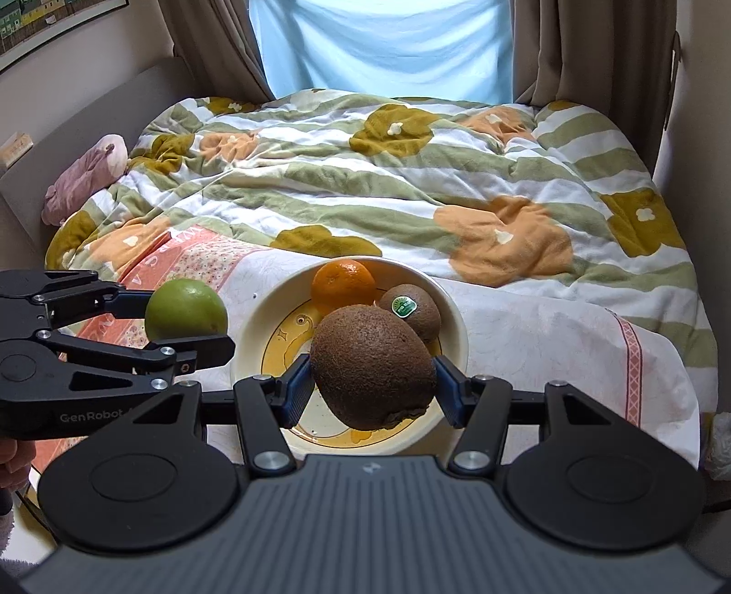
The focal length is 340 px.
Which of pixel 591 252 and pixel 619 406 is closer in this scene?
pixel 619 406

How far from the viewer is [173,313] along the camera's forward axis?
0.16 meters

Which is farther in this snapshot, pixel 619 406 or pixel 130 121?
pixel 130 121

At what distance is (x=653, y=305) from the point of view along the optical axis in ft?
1.38

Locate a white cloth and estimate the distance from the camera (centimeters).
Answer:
(538, 329), 29.2 centimeters

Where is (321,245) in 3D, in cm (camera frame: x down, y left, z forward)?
(-7.5, 9.6, 67.9)

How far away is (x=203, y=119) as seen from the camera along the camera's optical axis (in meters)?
1.18

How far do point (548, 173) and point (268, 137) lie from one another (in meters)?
0.84

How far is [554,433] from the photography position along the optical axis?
0.06 metres

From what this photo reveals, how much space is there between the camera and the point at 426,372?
0.12 m

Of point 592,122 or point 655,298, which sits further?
point 592,122

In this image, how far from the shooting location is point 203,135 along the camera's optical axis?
102.9 cm

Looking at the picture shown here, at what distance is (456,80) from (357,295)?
4.231 feet

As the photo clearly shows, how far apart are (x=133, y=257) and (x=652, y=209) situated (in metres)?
1.31

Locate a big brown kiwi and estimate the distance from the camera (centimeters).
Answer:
(374, 366), 11.7 centimeters

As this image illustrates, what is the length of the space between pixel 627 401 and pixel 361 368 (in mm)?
266

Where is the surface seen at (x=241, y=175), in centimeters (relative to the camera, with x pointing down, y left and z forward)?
(-30.7, 36.6, 89.5)

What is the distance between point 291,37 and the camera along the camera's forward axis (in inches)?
49.45

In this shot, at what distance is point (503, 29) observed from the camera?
3.179 feet
